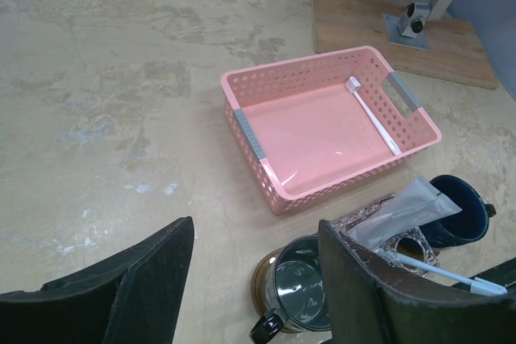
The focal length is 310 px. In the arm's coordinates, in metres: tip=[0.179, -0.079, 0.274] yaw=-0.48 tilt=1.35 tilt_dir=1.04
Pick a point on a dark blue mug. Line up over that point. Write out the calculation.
Dark blue mug: pixel (461, 228)
Spot straight below the gripper: (217, 296)
Gap right in the picture ≈ 0.309 m
Gap up in the picture ≈ 0.082 m
Picture right, in the arm's axes = (cos(yaw), sin(yaw)) = (cos(-0.48), sin(-0.48)) = (0.887, -0.462)
Picture up, in the arm's axes = (-sin(yaw), cos(yaw)) = (0.462, 0.887)
Move = gap right × picture right + gap up × picture up = 0.309 × (0.887, -0.462) + 0.082 × (0.462, 0.887) = (0.312, -0.070) m
Goal = tip + move = (0.179, -0.079) + (0.312, -0.070) = (0.491, -0.149) m
Length of the move = √(0.312² + (-0.070)²) = 0.320 m
Lined up before the move (within 0.02 m)? 0.320 ≥ 0.02, so no
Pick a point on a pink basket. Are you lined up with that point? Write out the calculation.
Pink basket: pixel (312, 143)
Spot straight below the gripper: (217, 296)
Gap right in the picture ≈ 0.136 m
Gap up in the picture ≈ 0.242 m
Picture right, in the arm's axes = (cos(yaw), sin(yaw)) = (cos(-0.48), sin(-0.48)) = (0.887, -0.462)
Picture up, in the arm's axes = (-sin(yaw), cos(yaw)) = (0.462, 0.887)
Move = gap right × picture right + gap up × picture up = 0.136 × (0.887, -0.462) + 0.242 × (0.462, 0.887) = (0.232, 0.152) m
Goal = tip + move = (0.179, -0.079) + (0.232, 0.152) = (0.411, 0.073) m
Length of the move = √(0.232² + 0.152²) = 0.277 m
Lined up (within 0.02 m)? 0.277 ≥ 0.02, so no
